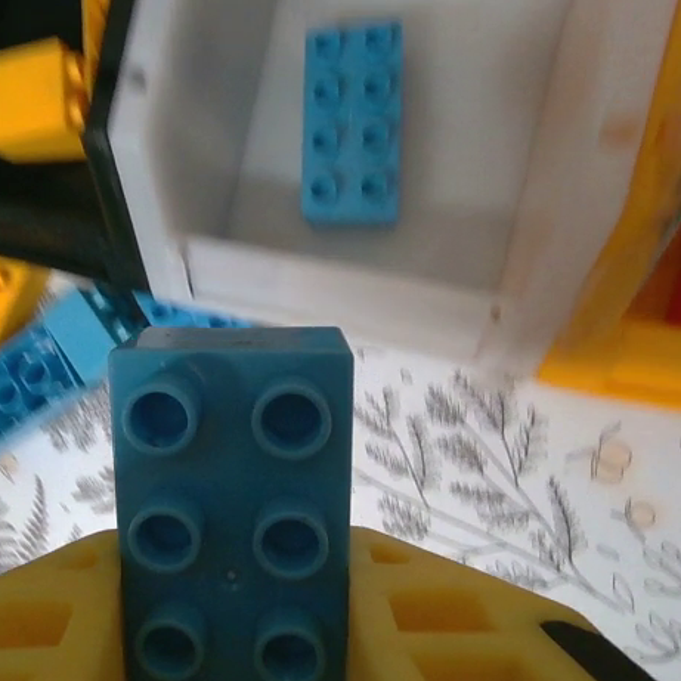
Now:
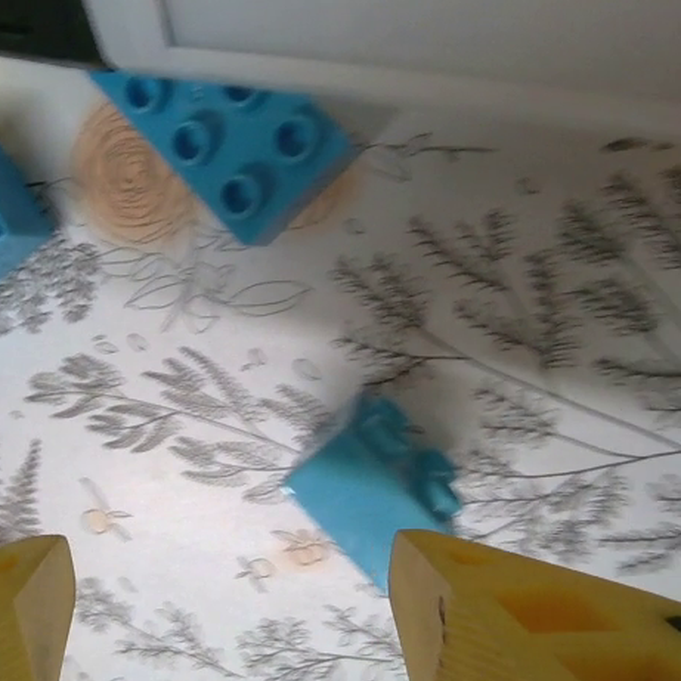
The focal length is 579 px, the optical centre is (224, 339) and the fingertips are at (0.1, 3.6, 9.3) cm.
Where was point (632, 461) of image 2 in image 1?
[473, 550]
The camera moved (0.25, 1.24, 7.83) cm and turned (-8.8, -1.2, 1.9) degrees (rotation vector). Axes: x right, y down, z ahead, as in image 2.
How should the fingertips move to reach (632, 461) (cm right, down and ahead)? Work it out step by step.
Same point in image 1: (473, 550)
Lens distortion: small
Without the rotation = (473, 550) rotated by (8.8, 1.2, -1.9) degrees = (482, 447)
Parallax in x = 482 - 632 = -150 px
Pixels from centre = 482 - 224 = 258 px
Depth = (focal length * move right - pixels from centre * move ahead) / parallax = (579 * 0.25 - 258 * 7.83) / (-150) = (144.75 - 2020.14) / (-150) = -1875.39 / (-150) = 12.5 cm
Right of the camera: about 9.0 cm
Down from the camera: about 2.7 cm
From the fingertips = (right, down, depth) - fingertips = (9.0, 2.7, 12.5) - (0.1, 3.6, 9.3) = (8.9, -0.9, 3.2) cm
Between the fingers? no
